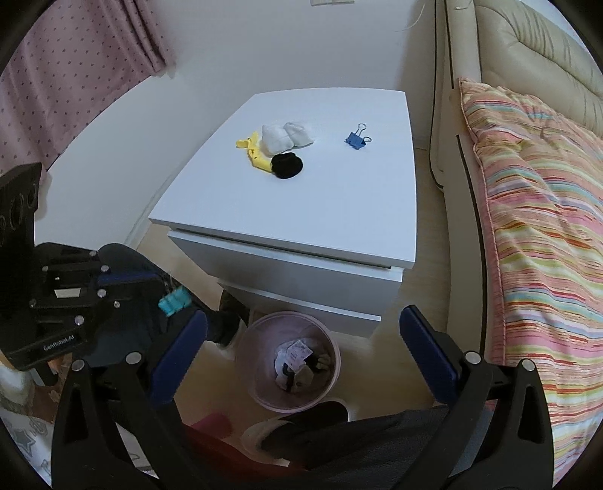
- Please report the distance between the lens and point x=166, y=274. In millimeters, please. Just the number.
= 152
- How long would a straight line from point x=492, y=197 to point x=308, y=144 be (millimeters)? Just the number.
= 350
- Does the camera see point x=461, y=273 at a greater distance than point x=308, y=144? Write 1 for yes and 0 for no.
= 1
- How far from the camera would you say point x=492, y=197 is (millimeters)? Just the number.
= 319
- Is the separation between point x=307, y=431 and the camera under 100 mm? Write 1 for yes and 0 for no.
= 0
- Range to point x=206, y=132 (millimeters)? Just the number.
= 1283
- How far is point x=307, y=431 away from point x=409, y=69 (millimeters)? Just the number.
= 1199
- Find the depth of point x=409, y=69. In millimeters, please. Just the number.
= 658
